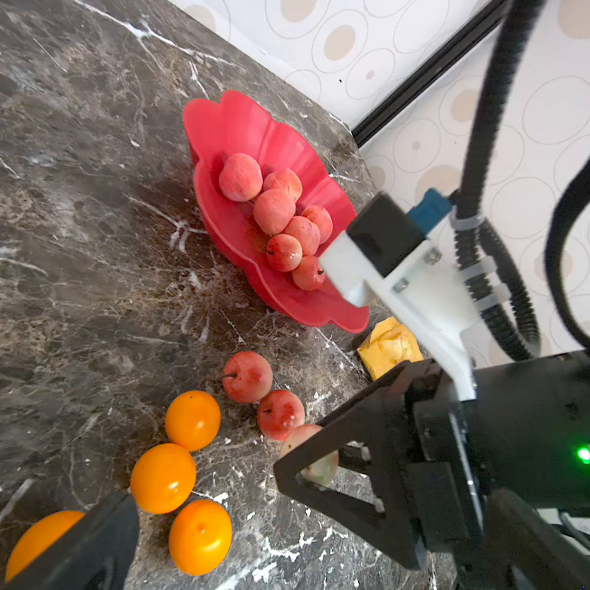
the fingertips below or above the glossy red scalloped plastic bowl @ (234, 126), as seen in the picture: below
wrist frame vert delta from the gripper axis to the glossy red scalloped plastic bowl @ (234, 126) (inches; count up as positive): +3.2
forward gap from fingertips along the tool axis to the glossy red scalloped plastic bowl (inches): 13.3
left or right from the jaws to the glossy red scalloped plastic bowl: left
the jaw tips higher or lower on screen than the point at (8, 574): higher
